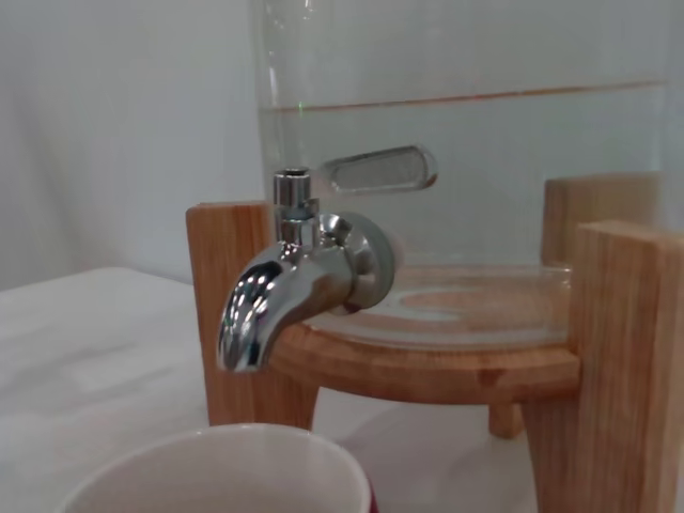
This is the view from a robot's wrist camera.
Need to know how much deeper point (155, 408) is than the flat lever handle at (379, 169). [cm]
24.4

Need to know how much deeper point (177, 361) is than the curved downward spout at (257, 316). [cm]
29.9

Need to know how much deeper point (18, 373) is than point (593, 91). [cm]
27.5

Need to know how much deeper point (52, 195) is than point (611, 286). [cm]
64.4

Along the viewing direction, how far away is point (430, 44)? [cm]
19.2

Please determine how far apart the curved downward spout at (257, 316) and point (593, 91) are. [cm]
12.3

